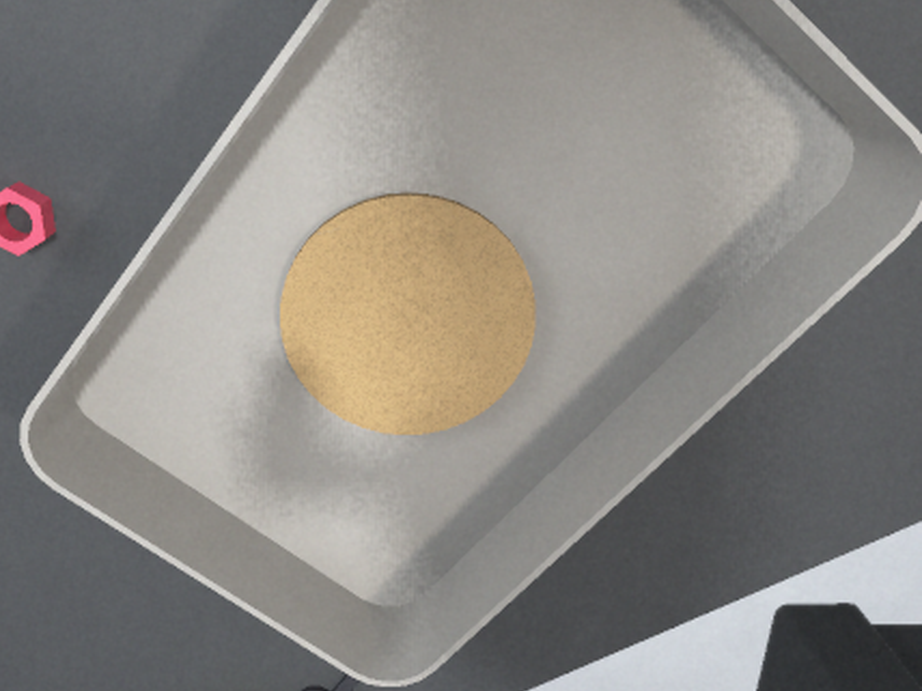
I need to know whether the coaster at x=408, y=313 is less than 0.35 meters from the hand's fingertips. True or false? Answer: True
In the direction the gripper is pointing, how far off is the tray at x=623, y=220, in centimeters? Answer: 21.0 centimeters
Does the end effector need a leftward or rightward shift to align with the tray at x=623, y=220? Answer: Right
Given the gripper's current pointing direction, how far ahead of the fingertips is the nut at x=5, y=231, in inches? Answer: 8.5 inches
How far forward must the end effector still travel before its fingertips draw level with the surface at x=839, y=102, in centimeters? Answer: 19.6 centimeters
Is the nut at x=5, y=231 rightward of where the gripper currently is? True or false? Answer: False
